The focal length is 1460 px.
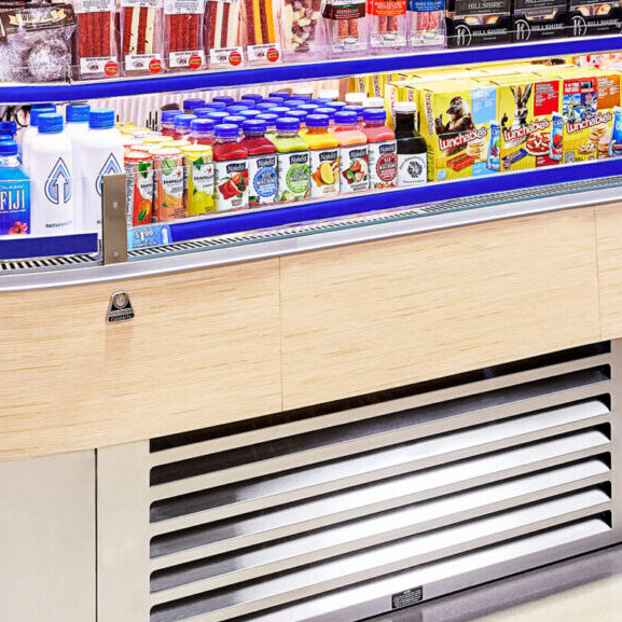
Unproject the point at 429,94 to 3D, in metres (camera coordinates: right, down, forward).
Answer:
(0.28, -0.52, 3.46)

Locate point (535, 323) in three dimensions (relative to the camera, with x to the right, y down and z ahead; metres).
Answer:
(0.54, 0.03, 3.55)

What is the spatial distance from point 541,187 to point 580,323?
14.0 inches

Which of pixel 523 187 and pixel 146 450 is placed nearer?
pixel 146 450

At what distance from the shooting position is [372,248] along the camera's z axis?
10.6 feet

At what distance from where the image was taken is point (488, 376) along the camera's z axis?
3.60 meters

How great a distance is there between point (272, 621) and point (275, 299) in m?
0.75

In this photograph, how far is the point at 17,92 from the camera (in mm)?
2933

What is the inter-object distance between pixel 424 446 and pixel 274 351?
54cm

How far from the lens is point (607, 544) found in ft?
12.6

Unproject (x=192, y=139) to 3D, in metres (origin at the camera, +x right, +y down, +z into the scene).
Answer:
(-0.26, -0.38, 3.23)

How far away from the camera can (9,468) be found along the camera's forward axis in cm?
292

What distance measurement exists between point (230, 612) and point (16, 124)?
3.83 feet

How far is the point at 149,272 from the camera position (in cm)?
294

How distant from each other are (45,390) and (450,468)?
111 cm

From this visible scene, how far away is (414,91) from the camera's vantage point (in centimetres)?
350

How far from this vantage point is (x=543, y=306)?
11.7 ft

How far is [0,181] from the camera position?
9.55 ft

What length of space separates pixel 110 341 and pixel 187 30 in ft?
2.41
